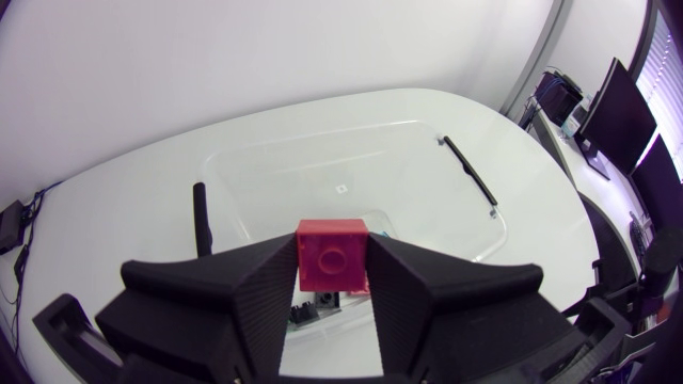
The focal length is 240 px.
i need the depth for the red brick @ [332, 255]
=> 9.9 cm
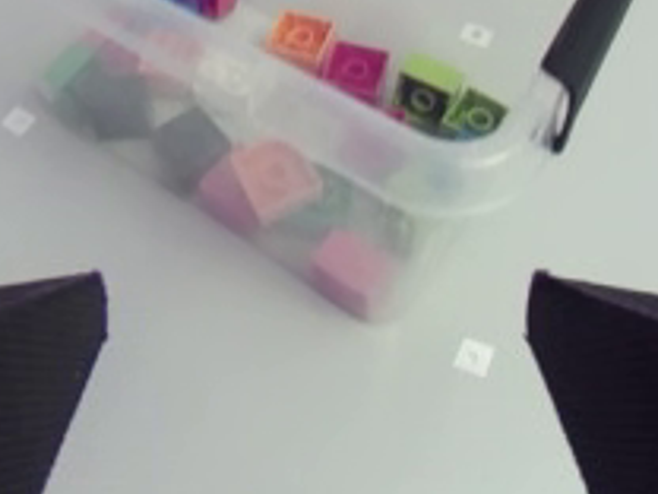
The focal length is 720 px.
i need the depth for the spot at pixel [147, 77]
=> 25.6 cm
